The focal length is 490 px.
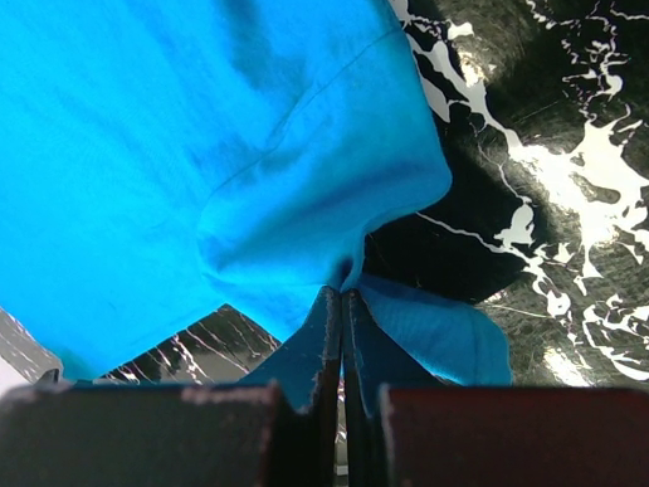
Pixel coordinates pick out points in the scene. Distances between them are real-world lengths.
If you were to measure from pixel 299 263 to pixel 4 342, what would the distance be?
0.69 metres

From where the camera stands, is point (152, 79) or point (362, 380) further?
point (152, 79)

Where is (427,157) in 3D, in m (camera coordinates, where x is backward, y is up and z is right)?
(-0.166, 0.029, 0.035)

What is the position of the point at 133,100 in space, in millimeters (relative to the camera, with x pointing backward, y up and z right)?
(-231, 67, -88)

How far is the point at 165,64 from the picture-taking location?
0.676ft

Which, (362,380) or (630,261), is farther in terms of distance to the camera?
(630,261)

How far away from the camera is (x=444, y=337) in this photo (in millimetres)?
178

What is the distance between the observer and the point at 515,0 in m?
0.13

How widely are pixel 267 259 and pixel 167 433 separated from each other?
18.2 cm

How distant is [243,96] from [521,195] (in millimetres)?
110

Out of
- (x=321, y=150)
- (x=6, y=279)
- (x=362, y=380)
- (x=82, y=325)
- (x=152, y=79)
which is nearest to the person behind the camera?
(x=362, y=380)

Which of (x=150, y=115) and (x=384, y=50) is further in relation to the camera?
(x=150, y=115)

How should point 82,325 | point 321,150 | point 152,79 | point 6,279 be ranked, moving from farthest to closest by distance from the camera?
point 6,279, point 82,325, point 152,79, point 321,150

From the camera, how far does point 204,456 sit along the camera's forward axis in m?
0.03

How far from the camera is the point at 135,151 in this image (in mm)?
254

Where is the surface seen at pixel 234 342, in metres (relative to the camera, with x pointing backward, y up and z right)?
(-0.337, -0.067, -0.060)

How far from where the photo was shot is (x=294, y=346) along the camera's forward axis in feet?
0.32

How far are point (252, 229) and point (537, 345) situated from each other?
12.9 cm

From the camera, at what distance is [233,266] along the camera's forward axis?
9.20 inches

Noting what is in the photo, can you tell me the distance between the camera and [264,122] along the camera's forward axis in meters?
0.20

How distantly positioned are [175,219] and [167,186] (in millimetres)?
21

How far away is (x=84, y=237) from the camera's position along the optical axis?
13.67 inches

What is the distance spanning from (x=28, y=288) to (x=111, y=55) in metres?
0.34
